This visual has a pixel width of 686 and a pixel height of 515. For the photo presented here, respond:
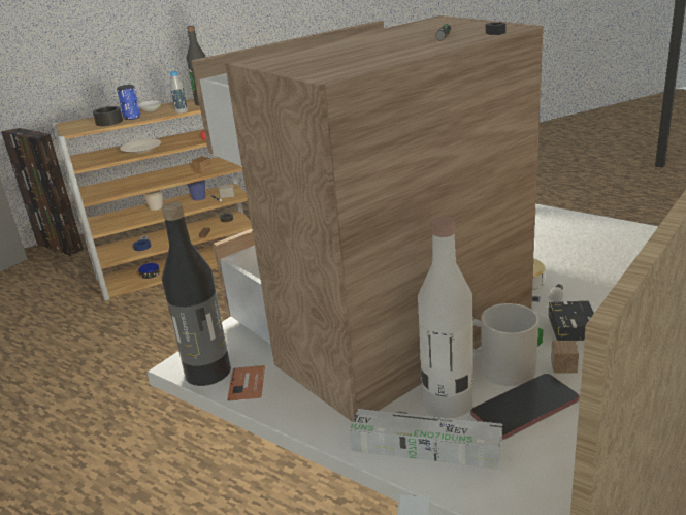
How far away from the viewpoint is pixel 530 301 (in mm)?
1239

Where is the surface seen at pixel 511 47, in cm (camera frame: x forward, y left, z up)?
(99.6, -23.9, 29.8)

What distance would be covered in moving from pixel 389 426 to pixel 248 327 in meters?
0.399

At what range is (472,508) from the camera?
34.52 inches

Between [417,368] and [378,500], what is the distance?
0.877 m

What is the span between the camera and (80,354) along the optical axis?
2586mm

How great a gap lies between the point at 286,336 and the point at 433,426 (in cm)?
28.4

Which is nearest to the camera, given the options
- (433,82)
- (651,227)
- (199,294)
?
(433,82)

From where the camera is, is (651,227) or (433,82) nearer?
(433,82)

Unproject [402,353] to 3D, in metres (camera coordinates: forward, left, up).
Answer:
(1.054, -0.090, -0.144)

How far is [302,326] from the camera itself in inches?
41.69

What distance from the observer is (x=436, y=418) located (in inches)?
38.36

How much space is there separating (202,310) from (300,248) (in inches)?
8.61

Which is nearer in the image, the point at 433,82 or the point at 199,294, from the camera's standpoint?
the point at 433,82

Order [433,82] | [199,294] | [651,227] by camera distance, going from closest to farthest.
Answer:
[433,82]
[199,294]
[651,227]

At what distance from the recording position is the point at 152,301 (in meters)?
2.882

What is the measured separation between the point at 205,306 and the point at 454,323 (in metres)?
0.391

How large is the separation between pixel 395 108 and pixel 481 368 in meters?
0.461

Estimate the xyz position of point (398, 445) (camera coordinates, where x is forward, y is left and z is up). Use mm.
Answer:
(959, -76, -256)

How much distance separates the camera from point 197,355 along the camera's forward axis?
1.130 meters

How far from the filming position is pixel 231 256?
1.270m

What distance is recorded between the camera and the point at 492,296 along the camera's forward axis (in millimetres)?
1159
